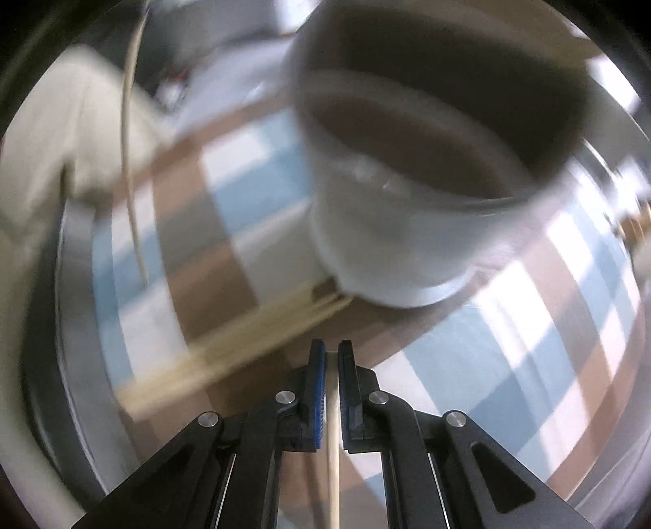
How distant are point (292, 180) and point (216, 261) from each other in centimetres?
7.2

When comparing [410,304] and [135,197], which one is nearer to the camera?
[410,304]

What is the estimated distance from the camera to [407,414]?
6.9 centimetres

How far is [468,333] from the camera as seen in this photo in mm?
126

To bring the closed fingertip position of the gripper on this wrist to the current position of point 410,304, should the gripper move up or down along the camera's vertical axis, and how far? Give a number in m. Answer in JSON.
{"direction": "up", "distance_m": 0.025}

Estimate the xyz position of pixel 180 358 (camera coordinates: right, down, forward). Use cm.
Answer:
(-8.8, 4.4, 12.2)

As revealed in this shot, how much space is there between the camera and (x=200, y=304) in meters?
0.132

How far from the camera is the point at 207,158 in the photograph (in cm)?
16.7

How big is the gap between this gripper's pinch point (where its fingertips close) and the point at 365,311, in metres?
0.027

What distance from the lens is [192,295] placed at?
13.3cm

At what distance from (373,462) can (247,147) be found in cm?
22.8

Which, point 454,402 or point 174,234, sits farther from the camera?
point 174,234

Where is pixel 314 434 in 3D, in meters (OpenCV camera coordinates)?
(-0.005, 0.046, 0.066)

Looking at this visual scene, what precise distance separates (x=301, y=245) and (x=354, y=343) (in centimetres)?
6.2

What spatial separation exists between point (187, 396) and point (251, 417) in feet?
0.257

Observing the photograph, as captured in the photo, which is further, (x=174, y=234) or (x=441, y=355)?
(x=174, y=234)

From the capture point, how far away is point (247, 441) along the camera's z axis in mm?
57

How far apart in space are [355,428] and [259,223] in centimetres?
12.4

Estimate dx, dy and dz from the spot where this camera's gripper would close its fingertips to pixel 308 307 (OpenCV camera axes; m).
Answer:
(-0.013, -0.023, 0.002)

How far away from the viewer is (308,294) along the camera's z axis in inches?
5.26

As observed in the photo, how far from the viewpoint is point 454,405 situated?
0.114 meters

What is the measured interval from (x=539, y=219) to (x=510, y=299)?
0.086 meters

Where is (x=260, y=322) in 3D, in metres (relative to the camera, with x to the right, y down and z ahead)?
(-0.038, 0.021, 0.129)

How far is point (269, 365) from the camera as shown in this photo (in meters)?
0.122

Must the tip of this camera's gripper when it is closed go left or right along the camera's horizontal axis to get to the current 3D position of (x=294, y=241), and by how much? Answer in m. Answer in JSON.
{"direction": "left", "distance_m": 0.023}
